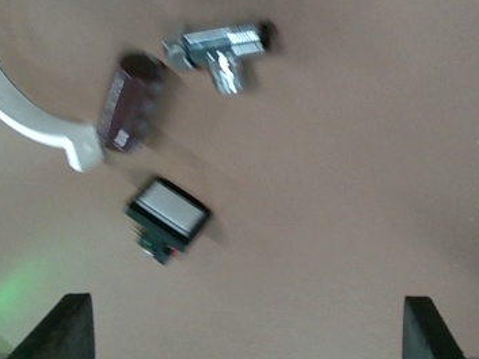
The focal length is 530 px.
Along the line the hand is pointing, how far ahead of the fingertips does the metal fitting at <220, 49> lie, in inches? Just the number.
5.1
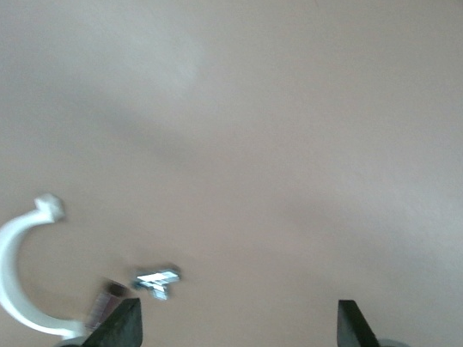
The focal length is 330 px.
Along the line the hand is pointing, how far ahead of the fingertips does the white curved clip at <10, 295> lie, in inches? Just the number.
10.4
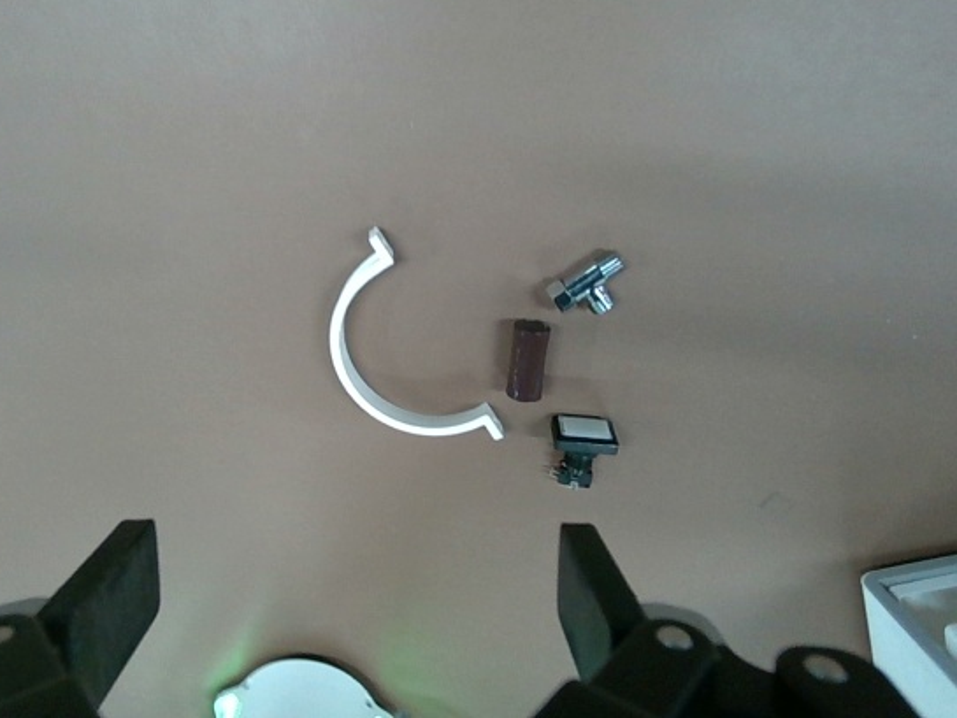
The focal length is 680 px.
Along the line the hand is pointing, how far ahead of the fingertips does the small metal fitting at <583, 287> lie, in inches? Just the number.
14.2
